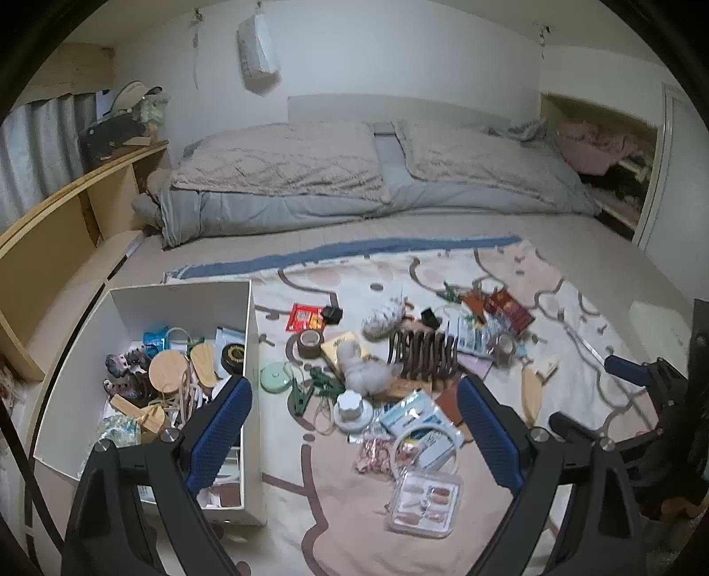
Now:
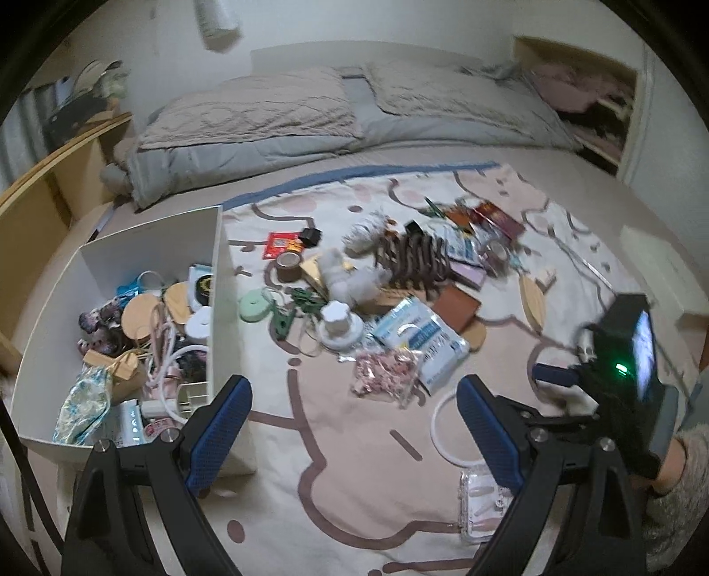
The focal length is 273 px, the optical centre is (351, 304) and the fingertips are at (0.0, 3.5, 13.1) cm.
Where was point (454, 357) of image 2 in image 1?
[450, 448]
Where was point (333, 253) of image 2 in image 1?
[352, 345]
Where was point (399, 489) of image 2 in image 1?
[387, 552]
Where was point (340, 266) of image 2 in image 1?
[358, 357]
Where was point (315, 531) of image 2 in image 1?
out of view
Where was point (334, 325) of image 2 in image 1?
[348, 412]
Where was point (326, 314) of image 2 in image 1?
[342, 402]
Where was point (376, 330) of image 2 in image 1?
[384, 418]
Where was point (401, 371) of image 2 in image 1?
[400, 459]
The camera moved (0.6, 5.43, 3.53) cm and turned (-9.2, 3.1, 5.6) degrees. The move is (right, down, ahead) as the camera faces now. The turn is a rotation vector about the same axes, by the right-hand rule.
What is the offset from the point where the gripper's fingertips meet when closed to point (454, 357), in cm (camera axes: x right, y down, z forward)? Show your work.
In image 1: (450, 448)
Lens distortion: too large to triangulate
Depth by eye ≈ 25.7 cm
Right of the camera ≈ 10.3 cm
Down from the camera ≈ 5.4 cm
Offset = (right, down, depth) - fingertips = (10.3, 5.4, 25.7) - (0.0, 3.5, 13.1) = (10.3, 1.9, 12.6) cm
Between the fingers? no
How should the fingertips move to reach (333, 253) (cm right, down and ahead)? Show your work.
In image 1: (352, 345)
Lens distortion: small
Corrected for the turn = (352, 345) rotated by (9.2, -3.1, -5.6) degrees = (339, 301)
Parallax in y = 301 - 253 = 48 px
Pixels from centre = 301 - 304 = -3 px
Depth = (focal length * move down - pixels from centre * move ahead) / parallax = (273 * 5.43 - (-3) * 3.53) / 48 = (1482.39 - (-10.59)) / 48 = 1492.98 / 48 = 31.1 cm
Right of the camera = (x - centre x) * depth / focal length = (333 - 351) * 31.1 / 273 = -2.1 cm
Down from the camera = (y - centre y) * depth / focal length = (253 - 304) * 31.1 / 273 = -5.8 cm
Offset = (right, down, depth) - fingertips = (-2.1, -5.8, 31.1) - (0.0, 3.5, 13.1) = (-2.1, -9.3, 18.0) cm
Between the fingers? no
